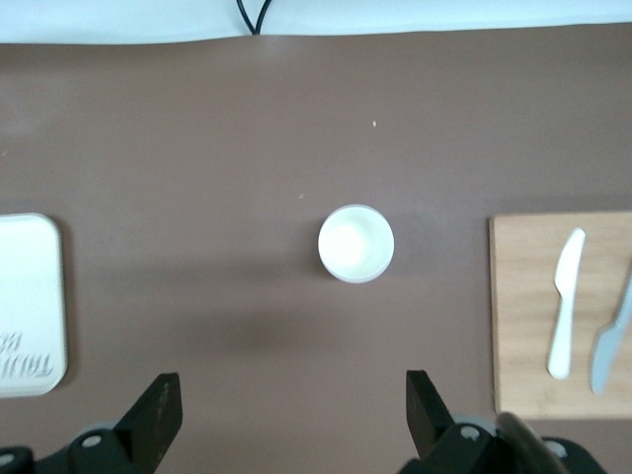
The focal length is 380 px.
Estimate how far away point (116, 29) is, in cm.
48.6
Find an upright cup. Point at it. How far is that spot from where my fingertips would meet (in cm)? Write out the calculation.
Where the fingertips would meet: pixel (293, 377), depth ~ 16.4 cm
Upright cup: pixel (355, 244), depth ~ 45.7 cm
Forward = object depth - fingertip depth = 45.7 - 16.4 = 29.3 cm
Right of the fingertips ~ 5.4 cm
Down from the fingertips ~ -5.3 cm
Total distance = sqrt(forward**2 + right**2 + down**2) = sqrt(29.3**2 + 5.4**2 + (-5.3)**2) = 30.3 cm
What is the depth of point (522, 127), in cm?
46.5
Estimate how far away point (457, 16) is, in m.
0.473
